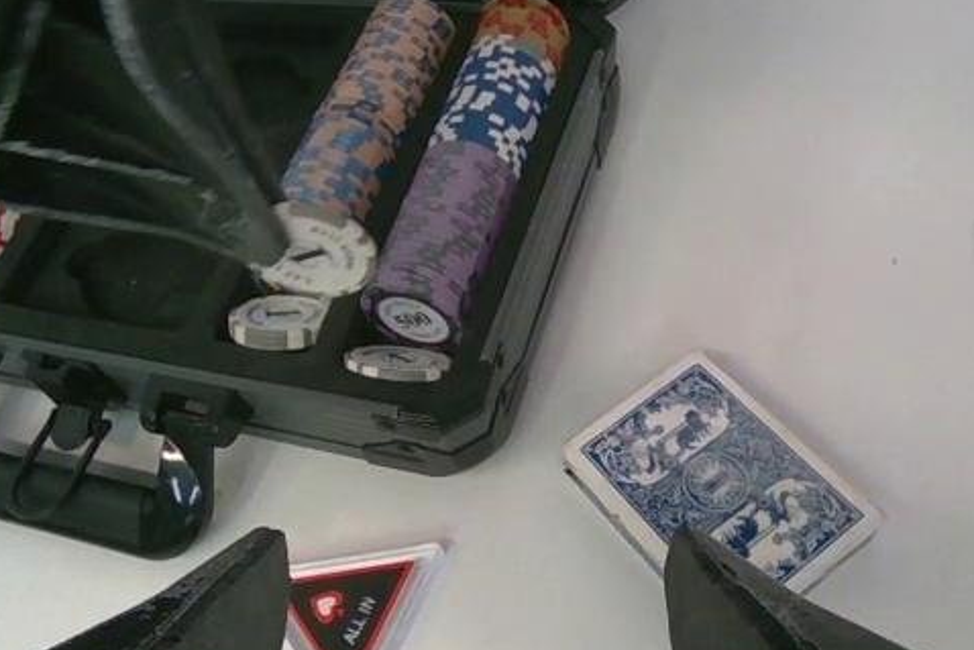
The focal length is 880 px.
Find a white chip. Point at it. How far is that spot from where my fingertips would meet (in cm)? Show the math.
Where the fingertips would meet: pixel (476, 544), depth ≈ 14.9 cm
White chip: pixel (398, 363), depth ≈ 30.4 cm
Ahead = object depth - fingertip depth = 30.4 - 14.9 = 15.5 cm
Right of the fingertips ≈ -2.9 cm
Down from the fingertips ≈ -4.5 cm
Distance = sqrt(ahead^2 + right^2 + down^2) = sqrt(15.5^2 + (-2.9)^2 + (-4.5)^2) = 16.4 cm
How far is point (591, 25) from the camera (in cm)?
36.8
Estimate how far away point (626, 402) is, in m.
0.318
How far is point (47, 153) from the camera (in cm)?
20.6
